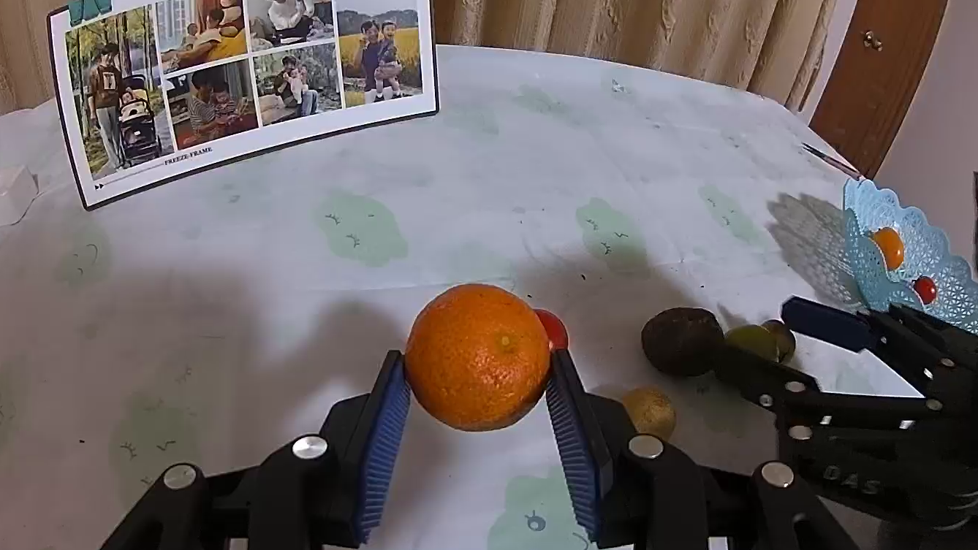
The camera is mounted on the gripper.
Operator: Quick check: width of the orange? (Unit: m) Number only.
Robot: 0.037
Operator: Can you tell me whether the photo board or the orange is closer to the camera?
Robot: orange
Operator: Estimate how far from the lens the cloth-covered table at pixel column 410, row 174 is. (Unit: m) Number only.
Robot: 0.292
